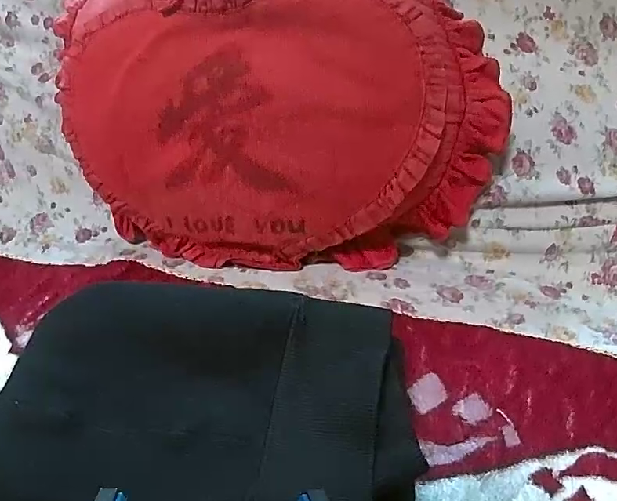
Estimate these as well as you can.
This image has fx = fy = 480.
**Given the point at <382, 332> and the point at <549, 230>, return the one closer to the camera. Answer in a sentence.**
It looks like the point at <382, 332> is nearer.

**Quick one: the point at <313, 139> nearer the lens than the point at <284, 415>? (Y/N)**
N

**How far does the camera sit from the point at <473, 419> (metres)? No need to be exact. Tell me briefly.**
0.25 meters.

